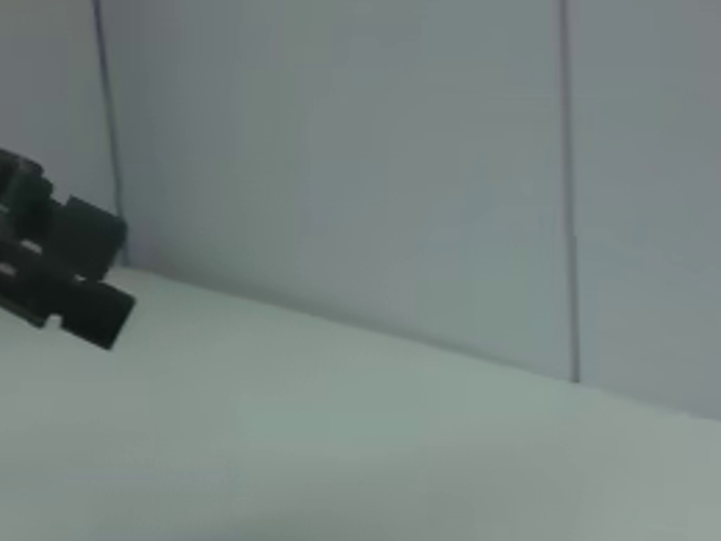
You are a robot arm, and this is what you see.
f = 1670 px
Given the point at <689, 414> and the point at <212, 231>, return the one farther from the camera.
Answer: the point at <212, 231>
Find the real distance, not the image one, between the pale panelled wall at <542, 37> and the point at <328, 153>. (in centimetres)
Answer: approximately 17.8 cm
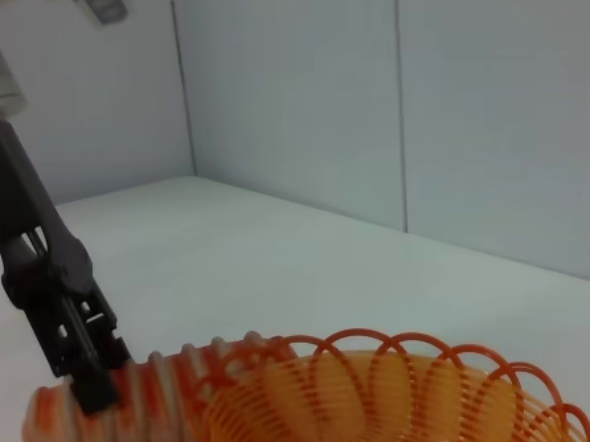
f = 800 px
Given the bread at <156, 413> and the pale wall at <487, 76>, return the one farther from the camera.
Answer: the pale wall
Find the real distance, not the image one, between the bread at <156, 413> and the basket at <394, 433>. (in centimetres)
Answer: approximately 12.1 cm
